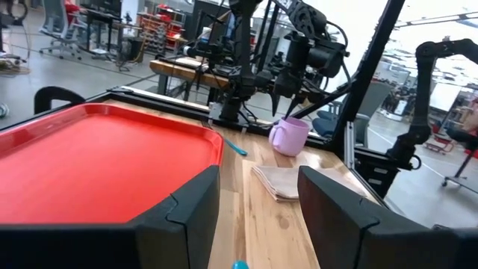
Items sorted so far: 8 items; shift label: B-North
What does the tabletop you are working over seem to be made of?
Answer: The tabletop seems to be made of wood.
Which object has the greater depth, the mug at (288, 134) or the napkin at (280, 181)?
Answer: the mug
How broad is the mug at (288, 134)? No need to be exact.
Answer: approximately 4 inches
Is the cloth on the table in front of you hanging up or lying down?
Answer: It is lying down on the tabletop.
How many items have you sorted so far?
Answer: 8 items
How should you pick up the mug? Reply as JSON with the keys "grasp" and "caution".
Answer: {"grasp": "close the fingers gently on the handle or around the body", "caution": "keep it level in case there is something inside"}
